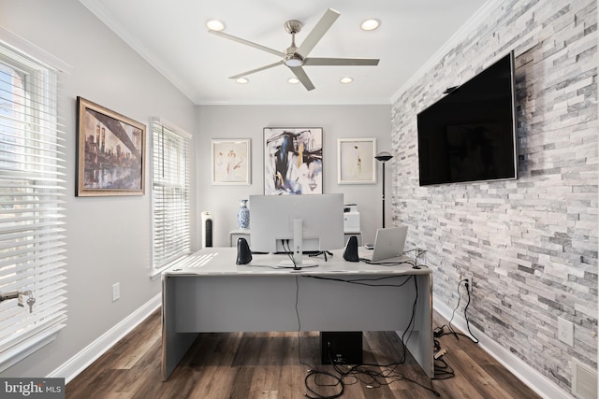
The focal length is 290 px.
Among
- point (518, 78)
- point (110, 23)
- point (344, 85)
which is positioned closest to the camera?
point (518, 78)

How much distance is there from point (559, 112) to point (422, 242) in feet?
6.45

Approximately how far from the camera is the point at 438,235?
9.73 ft

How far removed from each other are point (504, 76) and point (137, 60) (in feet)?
9.75

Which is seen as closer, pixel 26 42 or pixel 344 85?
pixel 26 42

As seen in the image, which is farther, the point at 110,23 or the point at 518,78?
the point at 110,23

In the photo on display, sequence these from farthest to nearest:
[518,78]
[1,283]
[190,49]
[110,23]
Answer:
1. [190,49]
2. [110,23]
3. [518,78]
4. [1,283]

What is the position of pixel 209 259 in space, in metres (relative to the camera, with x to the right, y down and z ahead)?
(-0.69, 0.46, 2.25)

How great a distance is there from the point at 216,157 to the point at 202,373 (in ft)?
9.79

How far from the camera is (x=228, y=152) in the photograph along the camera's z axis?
4.30m

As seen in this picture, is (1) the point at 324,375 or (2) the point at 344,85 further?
(2) the point at 344,85

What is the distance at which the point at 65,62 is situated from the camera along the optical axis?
1887 mm

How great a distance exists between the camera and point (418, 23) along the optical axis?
2400 mm

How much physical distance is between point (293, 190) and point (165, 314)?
2.61 metres

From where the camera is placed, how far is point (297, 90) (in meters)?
3.85

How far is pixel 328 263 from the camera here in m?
2.11

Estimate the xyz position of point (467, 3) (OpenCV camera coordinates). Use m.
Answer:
(1.24, -1.45, 2.16)

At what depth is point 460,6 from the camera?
2.19 meters

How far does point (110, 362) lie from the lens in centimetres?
210

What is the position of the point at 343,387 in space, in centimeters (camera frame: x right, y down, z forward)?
(27, 116, 181)

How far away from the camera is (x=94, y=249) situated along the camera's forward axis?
2166mm

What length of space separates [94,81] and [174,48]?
35.6 inches

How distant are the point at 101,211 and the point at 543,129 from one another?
9.95ft
